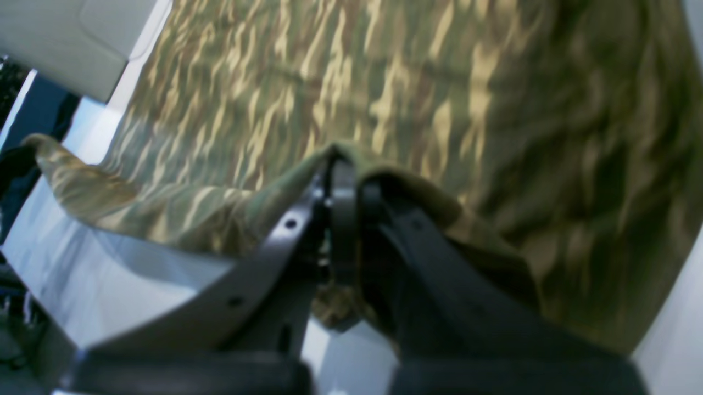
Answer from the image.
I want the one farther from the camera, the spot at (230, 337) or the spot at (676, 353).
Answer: spot at (676, 353)
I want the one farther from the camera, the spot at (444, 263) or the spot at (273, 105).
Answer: spot at (273, 105)
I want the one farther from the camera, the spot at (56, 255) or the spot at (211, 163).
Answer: spot at (56, 255)
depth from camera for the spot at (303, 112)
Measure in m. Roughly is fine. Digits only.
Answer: 0.31
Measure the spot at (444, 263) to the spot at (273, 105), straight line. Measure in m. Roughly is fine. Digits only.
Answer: 0.31
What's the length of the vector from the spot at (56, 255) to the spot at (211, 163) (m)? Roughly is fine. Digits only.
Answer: 0.33
